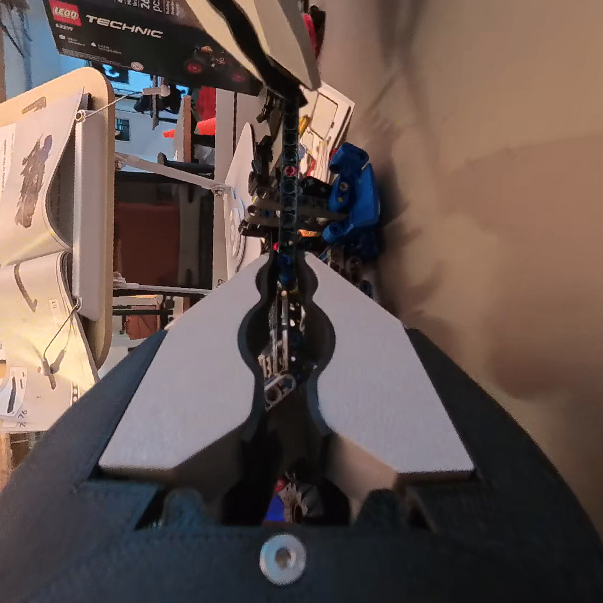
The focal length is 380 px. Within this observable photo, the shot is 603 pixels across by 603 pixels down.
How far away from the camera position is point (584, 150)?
10.8cm

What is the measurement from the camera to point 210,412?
0.073 metres

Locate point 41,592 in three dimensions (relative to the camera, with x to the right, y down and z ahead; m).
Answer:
(-0.032, 0.036, 0.046)

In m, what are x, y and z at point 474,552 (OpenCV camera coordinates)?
(0.023, 0.033, 0.051)

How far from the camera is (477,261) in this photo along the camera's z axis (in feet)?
0.465

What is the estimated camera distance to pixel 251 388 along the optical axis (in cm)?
7.8

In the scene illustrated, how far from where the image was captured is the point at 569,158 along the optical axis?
0.111 meters

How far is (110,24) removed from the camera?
1.007ft

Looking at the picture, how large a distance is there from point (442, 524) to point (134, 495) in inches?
1.87

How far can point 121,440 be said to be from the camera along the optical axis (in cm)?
6.7

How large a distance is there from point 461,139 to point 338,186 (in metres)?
0.058

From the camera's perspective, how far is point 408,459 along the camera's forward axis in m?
0.066

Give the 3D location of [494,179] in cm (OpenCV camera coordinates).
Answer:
(6.7, -4.3, 13.4)

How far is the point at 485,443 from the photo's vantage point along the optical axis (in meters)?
0.069

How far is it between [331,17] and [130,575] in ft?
0.983
